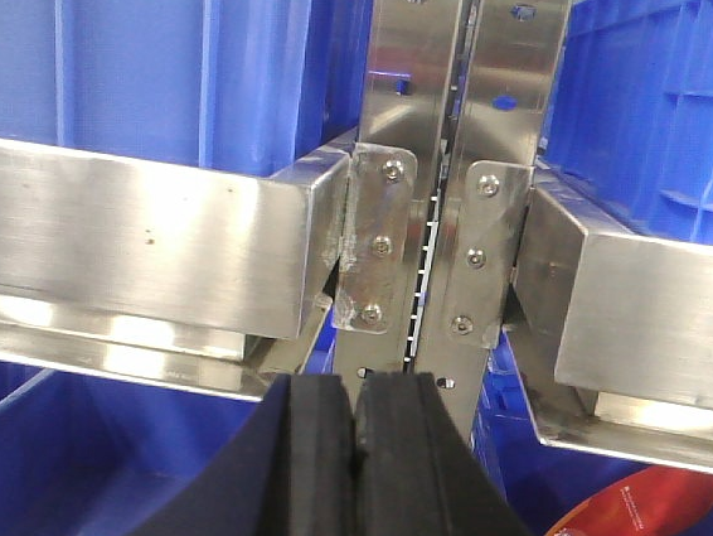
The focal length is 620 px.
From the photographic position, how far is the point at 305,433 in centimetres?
9.4

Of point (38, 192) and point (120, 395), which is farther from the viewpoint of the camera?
point (120, 395)

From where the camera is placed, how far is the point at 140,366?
270mm

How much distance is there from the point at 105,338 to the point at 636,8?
1.313ft

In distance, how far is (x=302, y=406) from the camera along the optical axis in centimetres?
9.9

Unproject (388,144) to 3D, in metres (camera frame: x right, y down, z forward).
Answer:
(0.017, -0.066, 0.332)

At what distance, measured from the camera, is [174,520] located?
6.9 centimetres

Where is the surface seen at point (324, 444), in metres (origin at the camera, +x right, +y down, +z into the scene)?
(-0.005, 0.026, 0.092)

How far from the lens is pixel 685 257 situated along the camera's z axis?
0.24 m

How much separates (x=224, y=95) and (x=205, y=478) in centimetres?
24.0

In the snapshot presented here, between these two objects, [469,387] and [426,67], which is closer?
[426,67]

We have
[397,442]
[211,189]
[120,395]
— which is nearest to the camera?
[397,442]

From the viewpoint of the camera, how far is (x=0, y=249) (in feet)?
0.88

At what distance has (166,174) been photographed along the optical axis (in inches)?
9.67

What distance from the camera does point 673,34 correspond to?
35.9 cm

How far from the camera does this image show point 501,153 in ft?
1.12

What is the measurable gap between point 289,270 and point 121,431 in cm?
73.1

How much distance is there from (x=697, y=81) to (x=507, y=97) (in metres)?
0.10

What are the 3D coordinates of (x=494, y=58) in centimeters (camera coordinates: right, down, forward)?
(7.6, -11.5, 34.1)

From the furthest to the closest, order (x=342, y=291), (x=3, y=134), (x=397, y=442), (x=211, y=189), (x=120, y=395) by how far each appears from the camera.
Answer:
(x=120, y=395), (x=342, y=291), (x=3, y=134), (x=211, y=189), (x=397, y=442)

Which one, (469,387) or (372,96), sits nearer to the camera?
(372,96)

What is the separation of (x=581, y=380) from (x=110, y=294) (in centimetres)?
20.2

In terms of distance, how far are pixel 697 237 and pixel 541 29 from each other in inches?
5.38
